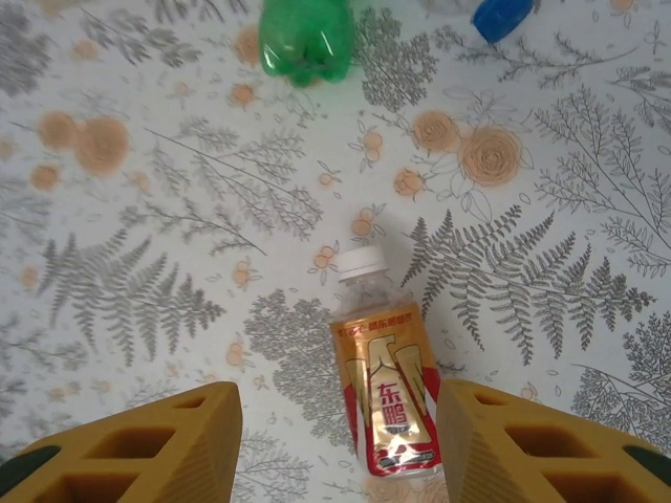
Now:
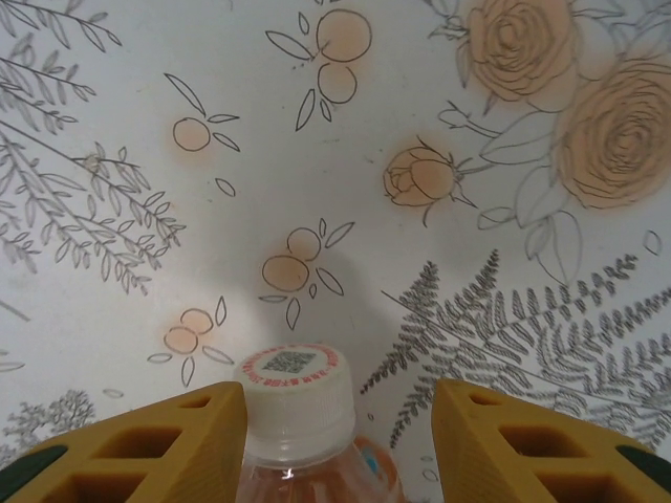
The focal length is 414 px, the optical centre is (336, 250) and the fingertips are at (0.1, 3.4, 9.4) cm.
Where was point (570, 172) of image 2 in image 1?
[471, 173]
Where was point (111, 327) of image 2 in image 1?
[295, 257]
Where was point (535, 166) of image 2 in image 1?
[454, 172]
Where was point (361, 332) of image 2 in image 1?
[396, 253]
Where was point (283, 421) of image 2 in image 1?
[351, 261]
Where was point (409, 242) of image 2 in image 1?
[409, 209]
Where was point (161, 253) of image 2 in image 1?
[314, 223]
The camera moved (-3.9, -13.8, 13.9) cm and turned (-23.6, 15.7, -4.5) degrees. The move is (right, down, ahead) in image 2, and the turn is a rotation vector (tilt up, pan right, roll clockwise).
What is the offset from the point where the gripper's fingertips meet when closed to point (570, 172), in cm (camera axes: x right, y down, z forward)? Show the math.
Same point in image 1: (471, 173)
Lens distortion: small
With the camera's turn undone = (471, 173) rotated by (23.6, -15.7, 4.5) degrees = (378, -12)
Disparity in x = 378 - 570 = -192 px
Pixels from centre = 378 - 336 = 42 px
Depth = (focal length × move right - pixels from centre × move ahead) / disparity = (414 × (-3.9) - 42 × 13.9) / (-192) = (-1614.6 - 583.8) / (-192) = -2198.4 / (-192) = 11.5 cm
Right of the camera = (x - centre x) × depth / focal length = (570 - 336) × 11.5 / 414 = 6.5 cm
Down from the camera = (y - centre y) × depth / focal length = (172 - 250) × 11.5 / 414 = -2.2 cm
From the fingertips = (right, down, depth) - fingertips = (6.5, -2.2, 11.5) - (0.1, 3.4, 9.4) = (6.4, -5.6, 2.1) cm
Between the fingers? no
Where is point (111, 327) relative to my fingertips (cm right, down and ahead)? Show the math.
Same point in image 1: (295, 257)
Lens distortion: small
With the camera's turn undone = (295, 257) rotated by (23.6, -15.7, 4.5) degrees = (170, 61)
Disparity in y = 61 - 327 = -266 px
Pixels from centre = 61 - 250 = -189 px
Depth = (focal length × move down - pixels from centre × move ahead) / disparity = (414 × (-13.8) - (-189) × 13.9) / (-266) = (-5713.2 - (-2627.1)) / (-266) = -3086.1 / (-266) = 11.6 cm
Right of the camera = (x - centre x) × depth / focal length = (111 - 336) × 11.6 / 414 = -6.3 cm
Down from the camera = (y - centre y) × depth / focal length = (327 - 250) × 11.6 / 414 = 2.2 cm
From the fingertips = (right, down, depth) - fingertips = (-6.3, 2.2, 11.6) - (0.1, 3.4, 9.4) = (-6.4, -1.2, 2.2) cm
Between the fingers? no
